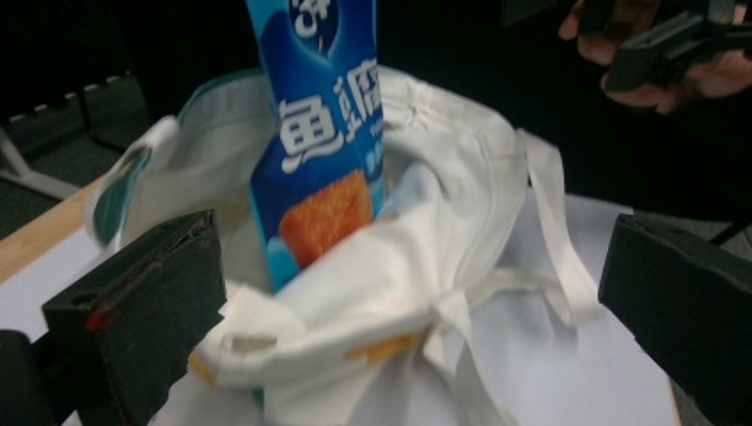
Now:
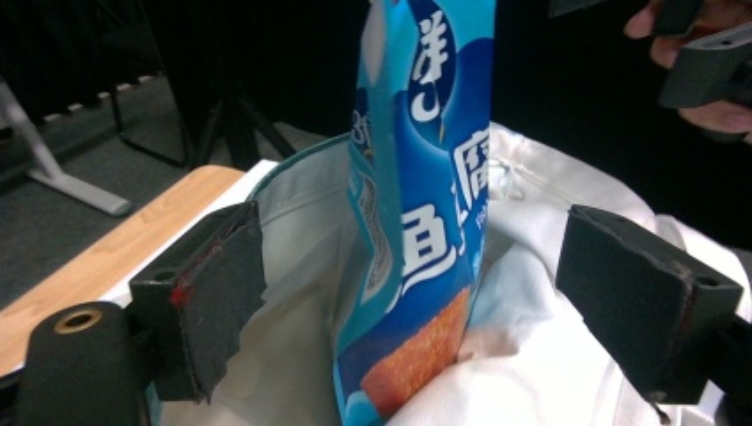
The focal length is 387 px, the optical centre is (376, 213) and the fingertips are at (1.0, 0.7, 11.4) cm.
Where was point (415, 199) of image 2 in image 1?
[303, 91]
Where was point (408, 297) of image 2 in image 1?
[308, 165]
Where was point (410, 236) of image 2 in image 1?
[305, 120]
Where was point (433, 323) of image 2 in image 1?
[331, 190]
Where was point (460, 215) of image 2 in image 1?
[352, 120]
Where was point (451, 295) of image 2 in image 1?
[343, 171]
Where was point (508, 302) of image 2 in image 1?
[403, 196]
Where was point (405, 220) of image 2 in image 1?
[296, 106]
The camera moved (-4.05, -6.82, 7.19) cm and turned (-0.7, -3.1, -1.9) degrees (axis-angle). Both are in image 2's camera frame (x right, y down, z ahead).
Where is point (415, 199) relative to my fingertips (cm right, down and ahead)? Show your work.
Same point in image 1: (303, 91)
Lens distortion: small
Corrected for the turn = (303, 91) rotated by (0.7, 3.1, 1.9) degrees = (328, 85)
Shift in y = 85 − 199 = -114 px
Pixels from centre = 85 − 213 = -128 px
Depth = (focal length × move down − pixels from centre × move ahead) / shift = (387 × (-6.82) − (-128) × 7.19) / (-114) = (-2639.34 − (-920.32)) / (-114) = -1719.02 / (-114) = 15.1 cm
Right of the camera = (x − centre x) × depth / focal length = (415 − 376) × 15.1 / 387 = 1.5 cm
Down from the camera = (y − centre y) × depth / focal length = (199 − 213) × 15.1 / 387 = -0.5 cm
From the fingertips = (right, down, depth) − fingertips = (1.5, -0.5, 15.1) − (1.0, 0.7, 11.4) = (0.5, -1.2, 3.7) cm
Between the fingers? no
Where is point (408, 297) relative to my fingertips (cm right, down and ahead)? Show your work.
Same point in image 1: (308, 165)
Lens distortion: small
Corrected for the turn = (308, 165) rotated by (0.7, 3.1, 1.9) degrees = (331, 159)
Shift in y = 159 − 297 = -138 px
Pixels from centre = 159 − 213 = -54 px
Depth = (focal length × move down − pixels from centre × move ahead) / shift = (387 × (-6.82) − (-54) × 7.19) / (-138) = (-2639.34 − (-388.26)) / (-138) = -2251.08 / (-138) = 16.3 cm
Right of the camera = (x − centre x) × depth / focal length = (408 − 376) × 16.3 / 387 = 1.3 cm
Down from the camera = (y − centre y) × depth / focal length = (297 − 213) × 16.3 / 387 = 3.5 cm
From the fingertips = (right, down, depth) − fingertips = (1.3, 3.5, 16.3) − (1.0, 0.7, 11.4) = (0.3, 2.8, 4.9) cm
Between the fingers? no
